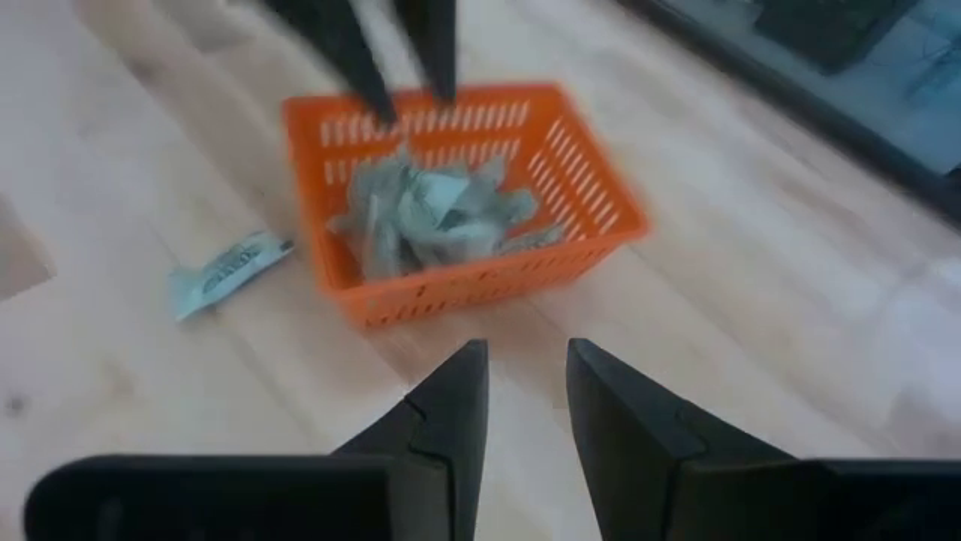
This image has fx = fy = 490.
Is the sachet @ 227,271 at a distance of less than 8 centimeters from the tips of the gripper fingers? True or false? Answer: False.
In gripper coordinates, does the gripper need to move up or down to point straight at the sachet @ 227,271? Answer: It's down in the gripper's frame.
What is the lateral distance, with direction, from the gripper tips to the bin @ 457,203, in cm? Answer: 2.3 centimeters left, more or less.
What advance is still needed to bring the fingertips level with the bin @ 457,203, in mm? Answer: That'd be 143 millimeters.
